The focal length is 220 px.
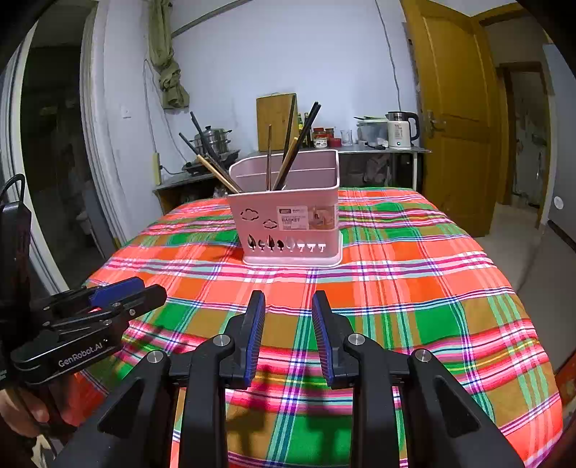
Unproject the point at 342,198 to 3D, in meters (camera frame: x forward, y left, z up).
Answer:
(0.540, -0.135, 0.089)

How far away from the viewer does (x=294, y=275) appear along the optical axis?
283 millimetres

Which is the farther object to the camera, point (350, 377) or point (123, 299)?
point (123, 299)

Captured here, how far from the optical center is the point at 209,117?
5.102 feet

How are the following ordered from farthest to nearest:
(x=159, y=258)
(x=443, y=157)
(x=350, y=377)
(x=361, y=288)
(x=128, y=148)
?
(x=443, y=157), (x=128, y=148), (x=159, y=258), (x=361, y=288), (x=350, y=377)

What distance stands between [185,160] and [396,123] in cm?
161.4

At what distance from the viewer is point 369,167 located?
149.7cm

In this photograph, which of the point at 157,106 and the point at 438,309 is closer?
the point at 438,309

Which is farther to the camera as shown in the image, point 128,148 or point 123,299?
point 128,148

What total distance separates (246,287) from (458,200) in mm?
1708

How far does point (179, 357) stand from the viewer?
0.225 ft

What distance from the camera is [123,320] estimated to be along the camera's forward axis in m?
0.11

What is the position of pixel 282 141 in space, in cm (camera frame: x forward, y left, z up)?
(154.4, 4.2, 68.6)

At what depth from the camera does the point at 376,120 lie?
1.24 meters

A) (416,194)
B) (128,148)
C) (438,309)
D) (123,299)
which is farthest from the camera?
(128,148)

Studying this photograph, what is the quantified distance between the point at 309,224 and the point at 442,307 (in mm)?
186

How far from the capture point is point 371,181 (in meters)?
1.53

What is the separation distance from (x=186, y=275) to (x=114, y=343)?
0.23 m

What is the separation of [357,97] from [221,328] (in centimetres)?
174.1

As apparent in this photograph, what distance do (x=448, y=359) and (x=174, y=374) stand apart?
205 millimetres

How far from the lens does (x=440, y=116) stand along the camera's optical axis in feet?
3.47

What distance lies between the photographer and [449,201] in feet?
4.29

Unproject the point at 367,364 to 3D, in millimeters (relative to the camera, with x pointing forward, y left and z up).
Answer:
(62, -27, -44)
